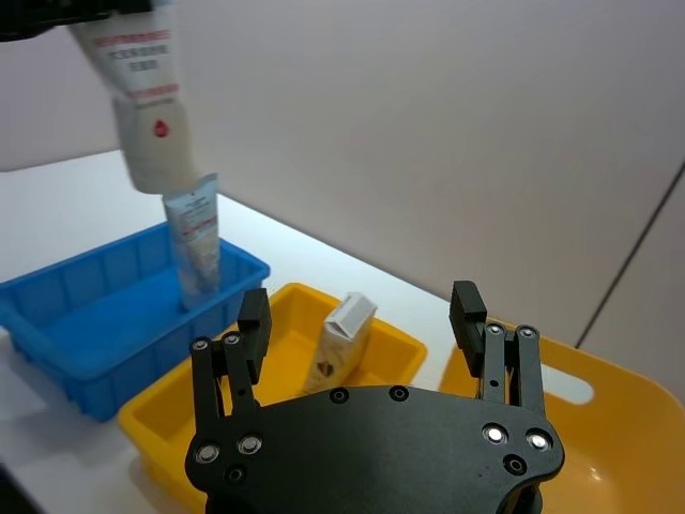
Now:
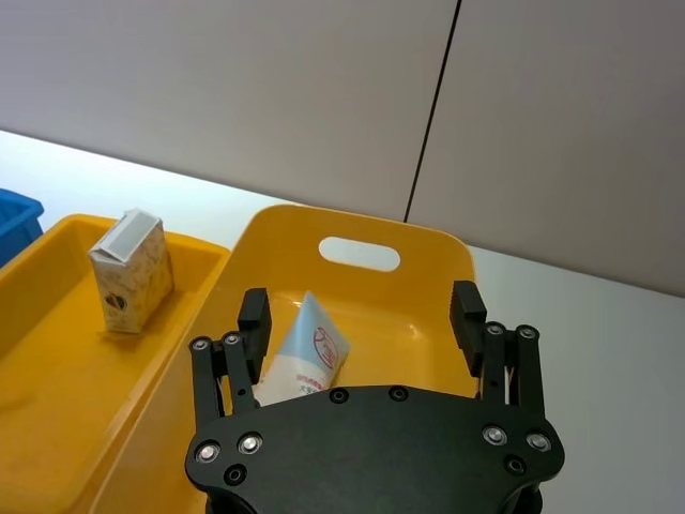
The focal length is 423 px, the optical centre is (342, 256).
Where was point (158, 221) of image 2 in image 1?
[374, 307]
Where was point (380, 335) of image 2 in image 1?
hidden
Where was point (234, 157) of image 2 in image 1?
[416, 257]
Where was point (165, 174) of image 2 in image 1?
[348, 258]
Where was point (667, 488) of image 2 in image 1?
out of view
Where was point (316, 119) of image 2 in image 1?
[507, 239]
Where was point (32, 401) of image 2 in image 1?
hidden
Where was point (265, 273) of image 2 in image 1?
[452, 375]
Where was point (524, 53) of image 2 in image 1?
out of view
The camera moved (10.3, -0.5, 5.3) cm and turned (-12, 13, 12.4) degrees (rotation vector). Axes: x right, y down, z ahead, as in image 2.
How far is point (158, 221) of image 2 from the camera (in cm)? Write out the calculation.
In image 1: (374, 307)
Lens distortion: small
Corrected for the turn = (374, 307) rotated by (12, -13, -12.4) degrees = (279, 221)
Disparity in x = 279 − 158 = 121 px
Pixels from centre = 279 − 342 = -63 px
Depth = (focal length × move right − pixels from centre × move ahead) / disparity = (423 × 10.3 − (-63) × 5.3) / 121 = (4356.9 − (-333.9)) / 121 = 4690.8 / 121 = 38.8 cm
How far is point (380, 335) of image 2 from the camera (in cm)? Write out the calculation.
In image 1: hidden, so can't triangulate
Depth ≈ 44.2 cm
